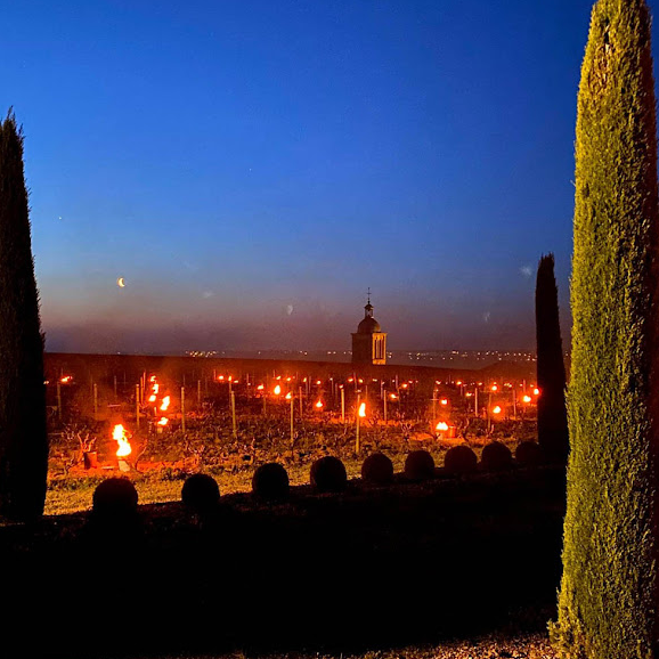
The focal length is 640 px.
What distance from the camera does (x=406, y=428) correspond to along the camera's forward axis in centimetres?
2314

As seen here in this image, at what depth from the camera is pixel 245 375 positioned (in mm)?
47448

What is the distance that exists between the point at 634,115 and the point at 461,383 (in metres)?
36.0

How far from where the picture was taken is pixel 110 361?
140ft

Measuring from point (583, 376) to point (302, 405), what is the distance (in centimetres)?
2661

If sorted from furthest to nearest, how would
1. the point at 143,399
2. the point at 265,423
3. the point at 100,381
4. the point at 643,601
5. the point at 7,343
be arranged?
1. the point at 100,381
2. the point at 143,399
3. the point at 265,423
4. the point at 7,343
5. the point at 643,601

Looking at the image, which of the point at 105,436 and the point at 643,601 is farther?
the point at 105,436

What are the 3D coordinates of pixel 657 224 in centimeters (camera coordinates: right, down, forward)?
(243, -78, 474)

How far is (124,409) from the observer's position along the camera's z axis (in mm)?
27651

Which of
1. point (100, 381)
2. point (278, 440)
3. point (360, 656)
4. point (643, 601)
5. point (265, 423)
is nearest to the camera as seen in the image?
point (643, 601)

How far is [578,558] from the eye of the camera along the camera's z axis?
4844 millimetres

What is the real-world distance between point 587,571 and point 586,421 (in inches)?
44.3

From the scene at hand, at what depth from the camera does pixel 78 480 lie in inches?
561

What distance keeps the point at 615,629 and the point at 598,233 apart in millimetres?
2911

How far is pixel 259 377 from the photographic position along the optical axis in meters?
47.7

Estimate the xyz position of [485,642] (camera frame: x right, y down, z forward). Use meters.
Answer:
(1.40, 2.82, 5.73)

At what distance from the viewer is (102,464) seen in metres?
16.4

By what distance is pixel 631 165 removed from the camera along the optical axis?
470 cm

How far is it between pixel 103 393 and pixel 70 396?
275cm

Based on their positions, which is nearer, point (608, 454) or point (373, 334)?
point (608, 454)

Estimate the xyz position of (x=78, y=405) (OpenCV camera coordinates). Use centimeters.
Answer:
(-1143, 346, 2887)

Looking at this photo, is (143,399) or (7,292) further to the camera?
(143,399)

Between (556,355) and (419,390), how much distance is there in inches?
941
